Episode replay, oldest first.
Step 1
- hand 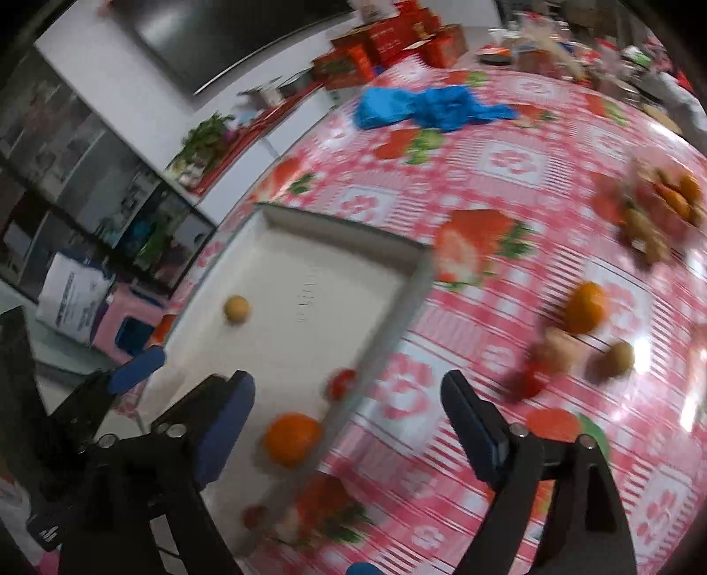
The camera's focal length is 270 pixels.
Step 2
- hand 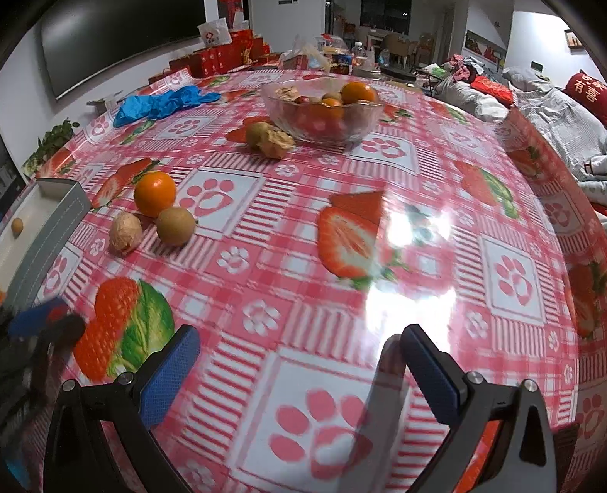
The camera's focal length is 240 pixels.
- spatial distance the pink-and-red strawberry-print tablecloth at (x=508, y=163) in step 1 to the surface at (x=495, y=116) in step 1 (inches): 4.2
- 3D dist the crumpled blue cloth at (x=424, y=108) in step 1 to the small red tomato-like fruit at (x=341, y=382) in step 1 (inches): 14.0
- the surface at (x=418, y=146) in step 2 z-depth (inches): 9.3
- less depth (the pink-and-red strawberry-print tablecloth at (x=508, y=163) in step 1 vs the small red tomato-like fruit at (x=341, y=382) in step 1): small red tomato-like fruit
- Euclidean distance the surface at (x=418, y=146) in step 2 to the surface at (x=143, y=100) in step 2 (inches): 19.9
